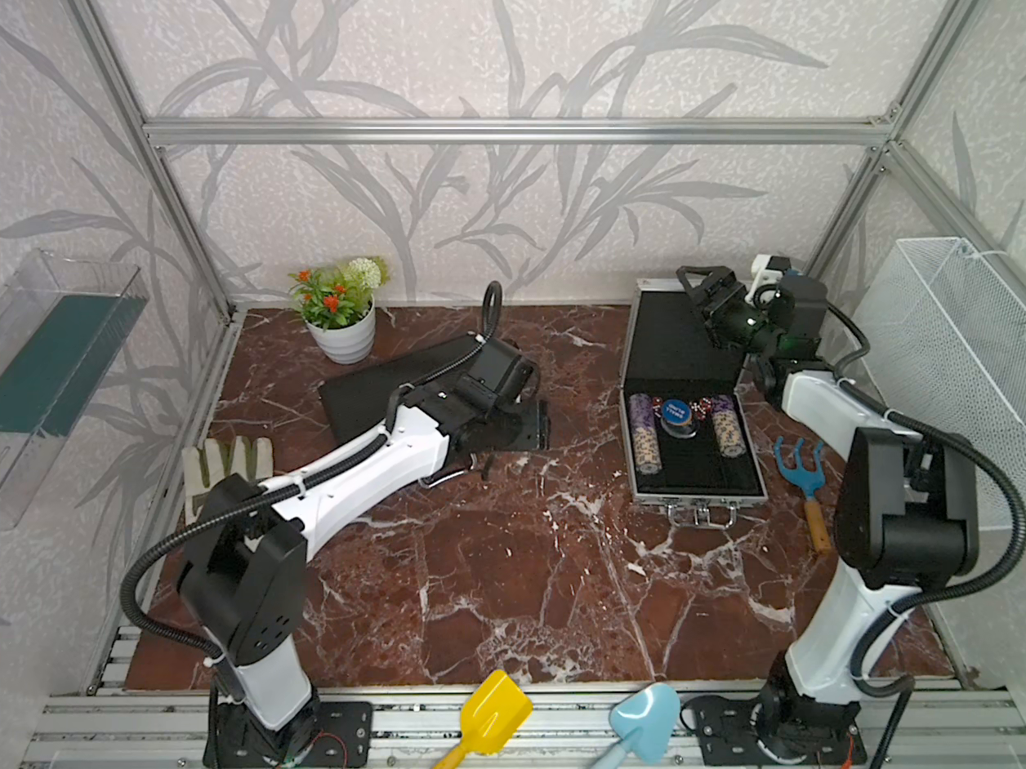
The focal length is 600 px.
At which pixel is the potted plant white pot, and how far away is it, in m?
(336, 301), 1.029 m
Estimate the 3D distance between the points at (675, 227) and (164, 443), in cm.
101.3
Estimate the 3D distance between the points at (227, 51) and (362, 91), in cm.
19.8
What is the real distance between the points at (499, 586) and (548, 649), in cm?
10.7
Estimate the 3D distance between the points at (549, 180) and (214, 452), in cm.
73.6
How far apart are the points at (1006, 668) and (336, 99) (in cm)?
123.1
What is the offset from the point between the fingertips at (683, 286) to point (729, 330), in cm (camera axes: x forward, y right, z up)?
-9.1, 3.5, -7.3
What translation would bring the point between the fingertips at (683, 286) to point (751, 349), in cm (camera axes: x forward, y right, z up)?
-11.6, 5.6, -10.1
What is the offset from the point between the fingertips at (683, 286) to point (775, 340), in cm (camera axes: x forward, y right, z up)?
-17.1, 6.1, -9.1
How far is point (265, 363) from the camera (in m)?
1.146
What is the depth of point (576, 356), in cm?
115.4
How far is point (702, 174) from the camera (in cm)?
105.1
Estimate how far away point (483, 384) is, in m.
0.661
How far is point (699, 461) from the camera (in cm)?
98.4
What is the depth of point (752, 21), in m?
0.860
